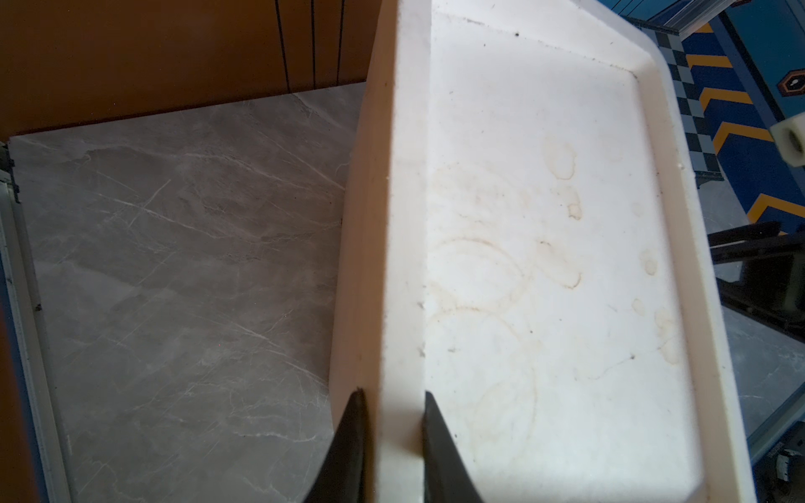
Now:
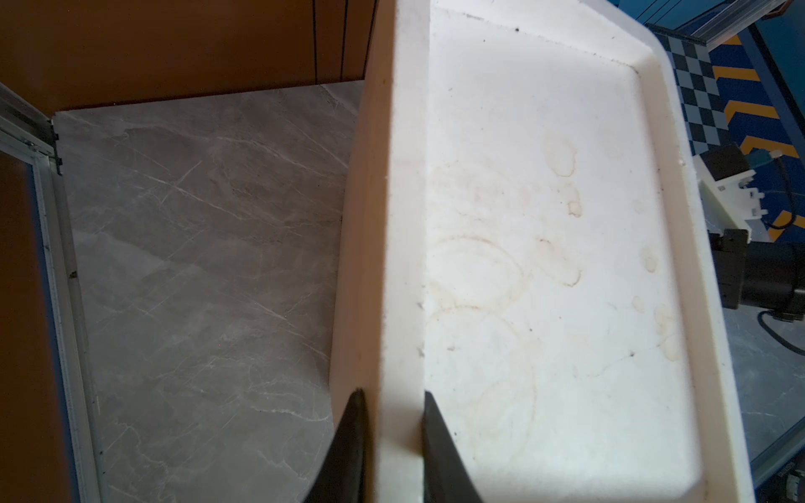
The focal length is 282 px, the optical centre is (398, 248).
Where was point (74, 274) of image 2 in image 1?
[39, 307]
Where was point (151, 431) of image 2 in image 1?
[128, 466]
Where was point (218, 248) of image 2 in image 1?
[192, 269]
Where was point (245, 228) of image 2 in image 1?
[219, 247]
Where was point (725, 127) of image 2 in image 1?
[700, 115]
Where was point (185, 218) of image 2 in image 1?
[156, 240]
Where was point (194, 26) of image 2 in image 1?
[152, 41]
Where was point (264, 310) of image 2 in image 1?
[243, 331]
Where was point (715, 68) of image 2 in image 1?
[688, 57]
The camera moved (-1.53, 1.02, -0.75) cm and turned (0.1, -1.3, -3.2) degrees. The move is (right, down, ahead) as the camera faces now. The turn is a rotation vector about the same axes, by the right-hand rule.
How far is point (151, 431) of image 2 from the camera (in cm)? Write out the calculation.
In image 1: (128, 466)
Lens distortion: small, but non-square pixels can throw off triangulation
Estimated depth ~ 28.7 cm
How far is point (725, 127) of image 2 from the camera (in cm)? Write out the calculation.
In image 1: (700, 115)
Lens distortion: small
Corrected for the turn = (700, 115) rotated by (-0.1, 1.3, 3.2) degrees = (721, 130)
Parallax in x = 721 - 725 = -4 px, too small to triangulate
Estimated depth ~ 55.9 cm
